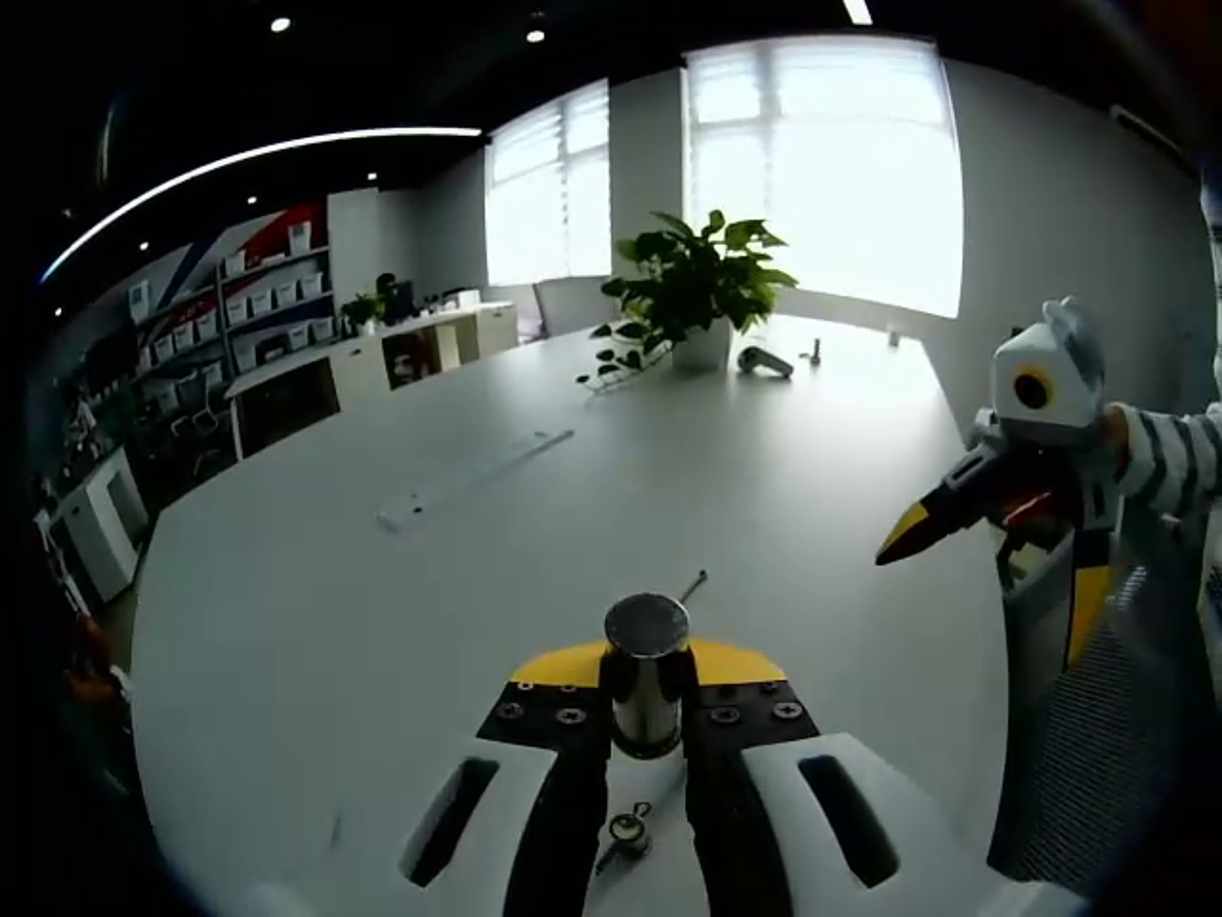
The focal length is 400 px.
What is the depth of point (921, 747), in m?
0.16
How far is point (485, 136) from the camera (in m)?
2.99
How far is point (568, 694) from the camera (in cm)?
8.0
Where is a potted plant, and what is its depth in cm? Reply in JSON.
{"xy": [707, 281], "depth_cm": 76.3}
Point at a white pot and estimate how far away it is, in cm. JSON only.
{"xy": [707, 348], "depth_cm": 83.7}
